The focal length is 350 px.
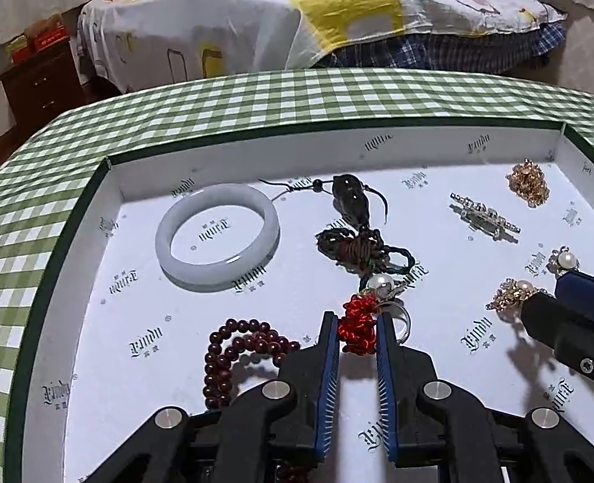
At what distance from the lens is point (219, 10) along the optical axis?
0.50 metres

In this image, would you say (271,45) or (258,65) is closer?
(271,45)

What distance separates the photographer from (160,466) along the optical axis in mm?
57

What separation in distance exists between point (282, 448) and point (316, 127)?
0.18m

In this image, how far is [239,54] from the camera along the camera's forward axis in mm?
508

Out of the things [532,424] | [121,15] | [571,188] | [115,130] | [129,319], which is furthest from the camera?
[121,15]

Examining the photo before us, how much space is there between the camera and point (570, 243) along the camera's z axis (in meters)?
0.16

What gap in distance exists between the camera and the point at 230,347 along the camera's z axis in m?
0.13

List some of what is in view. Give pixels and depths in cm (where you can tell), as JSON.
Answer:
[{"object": "bed", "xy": [313, 3], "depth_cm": 39.9}, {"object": "knotted red cord ornament", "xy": [357, 328]}, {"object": "shallow white tray", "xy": [70, 269], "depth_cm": 15.7}, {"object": "smooth pale jade bangle", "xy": [218, 238]}, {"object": "worktop", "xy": [358, 99], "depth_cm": 33.6}]

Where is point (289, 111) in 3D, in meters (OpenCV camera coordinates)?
(-0.011, -0.128, 0.329)

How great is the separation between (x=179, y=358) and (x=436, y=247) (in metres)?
0.14

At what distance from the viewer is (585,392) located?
10.4cm

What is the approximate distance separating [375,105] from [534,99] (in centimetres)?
22.9

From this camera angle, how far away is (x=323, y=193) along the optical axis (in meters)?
0.21

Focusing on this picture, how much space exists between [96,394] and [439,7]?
76.9 cm

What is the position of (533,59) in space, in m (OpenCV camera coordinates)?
(1.048, -0.856, 1.169)

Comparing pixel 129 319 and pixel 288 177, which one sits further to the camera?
pixel 288 177

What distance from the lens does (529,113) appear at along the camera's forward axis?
30.3cm
